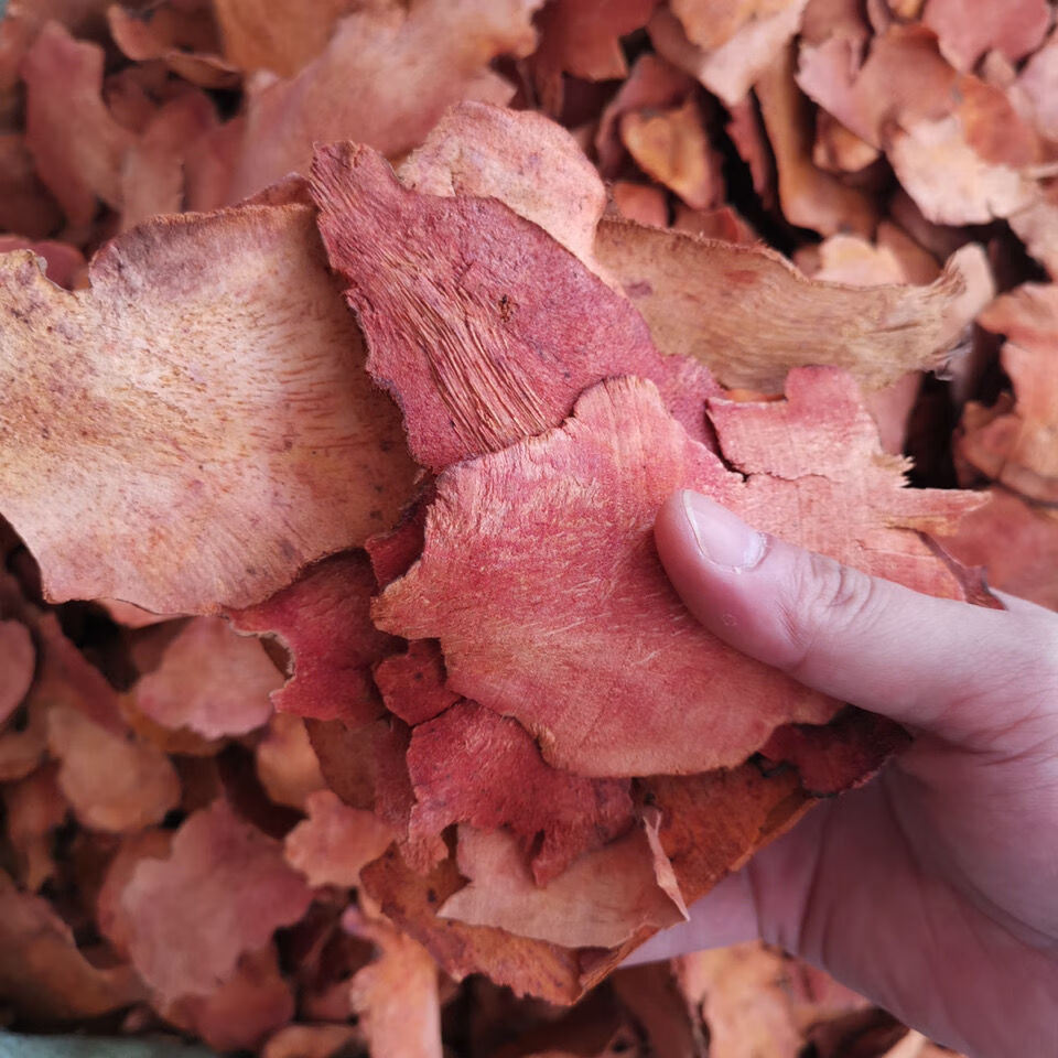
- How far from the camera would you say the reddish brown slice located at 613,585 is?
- roughly 20.7 centimetres
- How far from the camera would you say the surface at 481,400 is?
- roughly 20.0 centimetres
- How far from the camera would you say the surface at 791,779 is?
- roughly 22.2 centimetres
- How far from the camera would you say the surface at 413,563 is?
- roughly 19.6 centimetres
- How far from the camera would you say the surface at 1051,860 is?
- roughly 22.9 centimetres
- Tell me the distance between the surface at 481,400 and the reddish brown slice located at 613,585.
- roughly 3.3 centimetres
